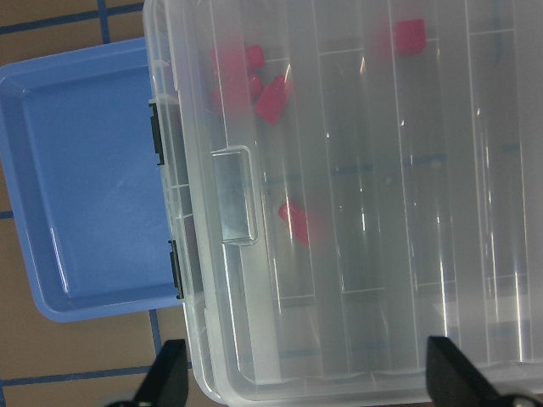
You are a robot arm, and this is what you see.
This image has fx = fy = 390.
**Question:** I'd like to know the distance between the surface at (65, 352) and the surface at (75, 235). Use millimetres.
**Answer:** 164

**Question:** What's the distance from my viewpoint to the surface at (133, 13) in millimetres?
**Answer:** 488

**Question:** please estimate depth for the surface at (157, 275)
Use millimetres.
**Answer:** 519

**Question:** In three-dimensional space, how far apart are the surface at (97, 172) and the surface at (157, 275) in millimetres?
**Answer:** 156

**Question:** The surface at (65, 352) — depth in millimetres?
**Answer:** 537

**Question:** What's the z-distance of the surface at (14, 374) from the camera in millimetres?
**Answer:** 546

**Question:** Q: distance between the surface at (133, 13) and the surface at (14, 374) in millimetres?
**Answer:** 513

